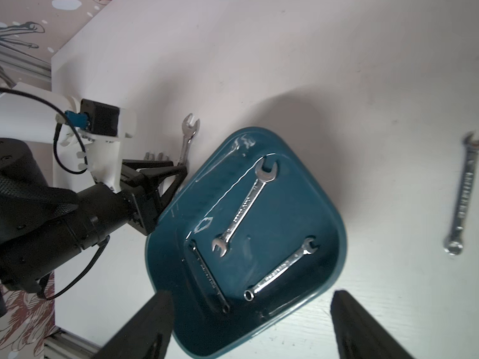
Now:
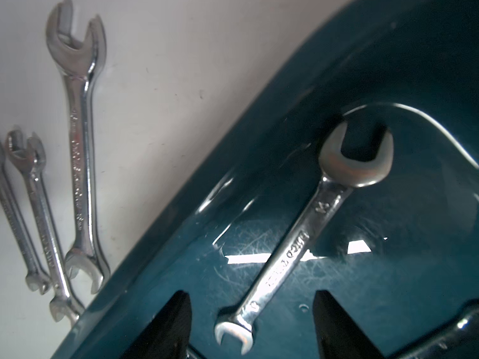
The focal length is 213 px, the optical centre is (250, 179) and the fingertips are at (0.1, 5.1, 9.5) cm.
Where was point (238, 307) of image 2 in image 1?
[223, 233]
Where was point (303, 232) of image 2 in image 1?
[248, 197]
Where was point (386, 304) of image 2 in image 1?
[278, 236]
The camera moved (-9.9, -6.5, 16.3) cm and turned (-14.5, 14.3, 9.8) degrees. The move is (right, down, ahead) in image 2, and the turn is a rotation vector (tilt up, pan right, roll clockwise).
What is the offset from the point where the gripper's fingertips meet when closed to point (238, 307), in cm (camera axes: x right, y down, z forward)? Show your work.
Same point in image 1: (223, 233)
Lens distortion: small
Without the rotation = (223, 233) rotated by (14.5, -14.3, -9.8) degrees = (173, 188)
Shift in y = 188 - 307 = -119 px
Pixels from centre = 188 - 179 = 9 px
Depth = (focal length * move down - pixels from centre * move ahead) / shift = (213 * (-6.5) - 9 * 16.3) / (-119) = (-1384.5 - 146.7) / (-119) = -1531.2 / (-119) = 12.9 cm
Right of the camera: about -0.7 cm
Down from the camera: about 7.2 cm
From the fingertips = (right, down, depth) - fingertips = (-0.7, 7.2, 12.9) - (0.1, 5.1, 9.5) = (-0.8, 2.1, 3.4) cm
Is that point where the fingertips would close? no
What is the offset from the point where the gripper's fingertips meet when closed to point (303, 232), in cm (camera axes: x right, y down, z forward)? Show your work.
Same point in image 1: (248, 197)
Lens distortion: small
Without the rotation = (248, 197) rotated by (14.5, -14.3, -9.8) degrees = (192, 147)
Shift in x = 192 - 303 = -111 px
Pixels from centre = 192 - 250 = -58 px
Depth = (focal length * move right - pixels from centre * move ahead) / shift = (213 * (-9.9) - (-58) * 16.3) / (-111) = (-2108.7 - (-945.4)) / (-111) = -1163.3 / (-111) = 10.5 cm
Right of the camera: about 2.6 cm
Down from the camera: about 2.4 cm
From the fingertips = (right, down, depth) - fingertips = (2.6, 2.4, 10.5) - (0.1, 5.1, 9.5) = (2.5, -2.7, 1.0) cm
Is that point where the fingertips would close? no
